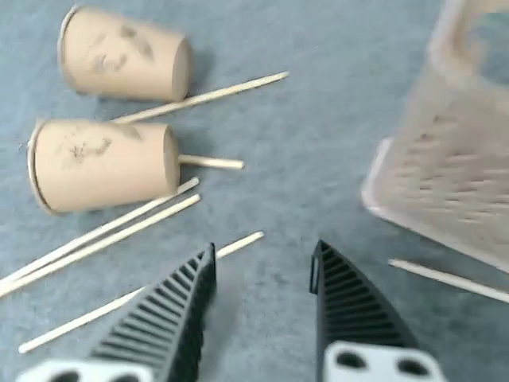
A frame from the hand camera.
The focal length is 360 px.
### would the paper cup at pixel 87,165 be more than 2.2 cm across
yes

### Guess how far the paper cup at pixel 87,165 is from the lens. Use a full sentence.
The distance between the camera and the paper cup at pixel 87,165 comes out to 22 cm.

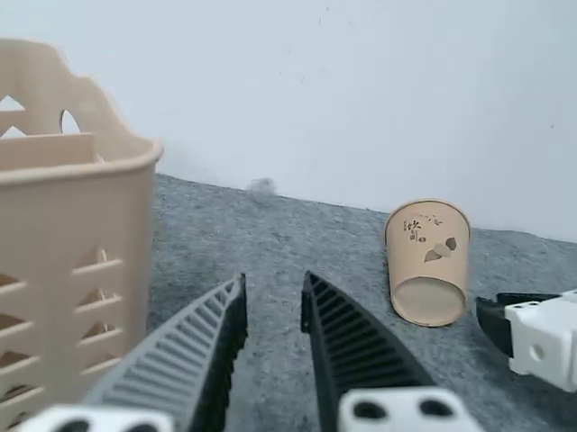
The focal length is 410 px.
### Guess how far the tan basket is from the lens. Use a full sentence.
The distance between the camera and the tan basket comes out to 11 cm.

